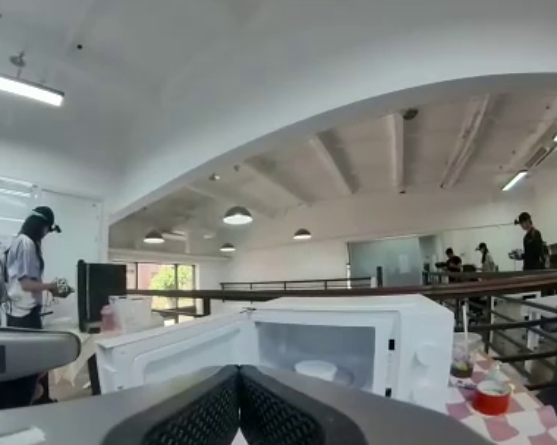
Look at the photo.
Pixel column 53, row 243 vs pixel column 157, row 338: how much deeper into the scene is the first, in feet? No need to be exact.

Approx. 6 feet

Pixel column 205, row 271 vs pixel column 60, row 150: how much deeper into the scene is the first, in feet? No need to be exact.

Approx. 13 feet

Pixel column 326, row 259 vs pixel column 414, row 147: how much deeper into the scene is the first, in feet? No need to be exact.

Approx. 5 feet

